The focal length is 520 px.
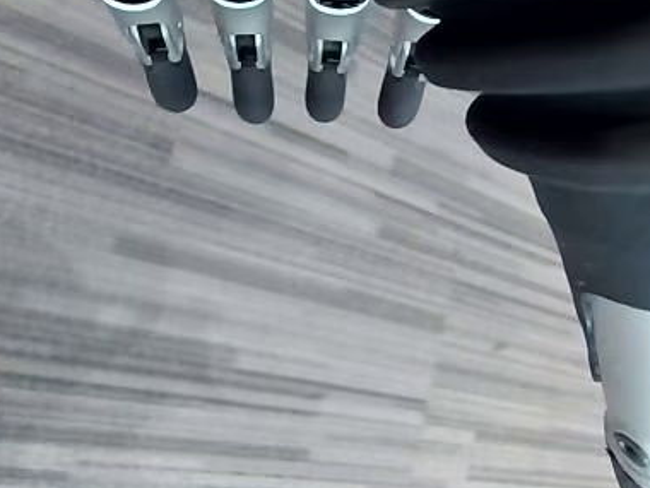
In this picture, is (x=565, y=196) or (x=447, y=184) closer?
(x=565, y=196)

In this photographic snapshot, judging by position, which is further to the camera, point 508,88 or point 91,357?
point 91,357

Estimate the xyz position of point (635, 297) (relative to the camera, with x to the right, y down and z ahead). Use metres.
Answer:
(0.056, 0.009, 0.097)

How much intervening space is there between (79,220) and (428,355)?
527 mm

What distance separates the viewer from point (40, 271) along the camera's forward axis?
0.531 m

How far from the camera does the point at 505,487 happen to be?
2.980 feet

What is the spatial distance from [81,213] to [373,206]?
0.379 metres

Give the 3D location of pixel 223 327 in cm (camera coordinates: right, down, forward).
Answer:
(-12.5, 10.1, 63.2)

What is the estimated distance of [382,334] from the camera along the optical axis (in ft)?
2.459

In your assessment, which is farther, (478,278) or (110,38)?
(478,278)

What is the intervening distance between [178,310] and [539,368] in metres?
0.660

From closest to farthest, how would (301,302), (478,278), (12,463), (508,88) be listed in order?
(508,88) < (12,463) < (301,302) < (478,278)

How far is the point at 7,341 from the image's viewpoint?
20.62 inches

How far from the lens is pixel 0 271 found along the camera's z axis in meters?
0.514

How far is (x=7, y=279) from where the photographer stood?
518 mm

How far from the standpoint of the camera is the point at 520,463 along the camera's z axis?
924 millimetres

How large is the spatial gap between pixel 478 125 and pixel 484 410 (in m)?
0.869

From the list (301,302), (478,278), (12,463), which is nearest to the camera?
(12,463)

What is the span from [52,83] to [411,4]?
55.5 cm

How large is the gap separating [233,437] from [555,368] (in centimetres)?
61.3

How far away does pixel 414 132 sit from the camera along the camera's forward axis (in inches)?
29.82

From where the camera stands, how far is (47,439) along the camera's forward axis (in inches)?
21.62

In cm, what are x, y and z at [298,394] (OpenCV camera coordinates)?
(-3.6, 19.7, 69.0)
